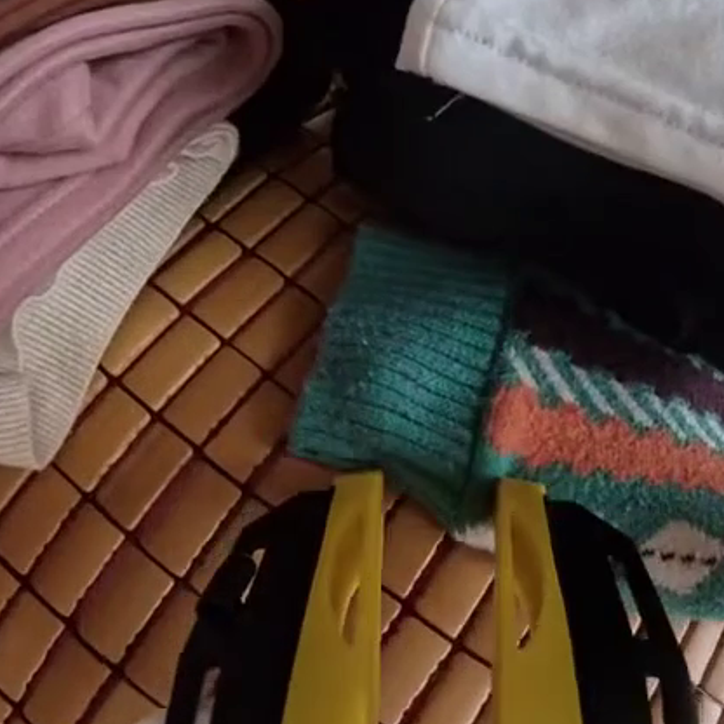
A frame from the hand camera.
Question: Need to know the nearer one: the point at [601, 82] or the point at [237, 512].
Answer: The point at [601, 82].

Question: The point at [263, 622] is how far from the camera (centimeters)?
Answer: Roughly 8 cm.

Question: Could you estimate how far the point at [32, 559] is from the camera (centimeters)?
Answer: Roughly 14 cm.

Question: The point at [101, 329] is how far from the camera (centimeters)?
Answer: Roughly 16 cm.

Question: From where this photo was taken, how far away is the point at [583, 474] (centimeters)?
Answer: Roughly 15 cm.

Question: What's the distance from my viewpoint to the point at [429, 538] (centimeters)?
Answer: Roughly 16 cm.

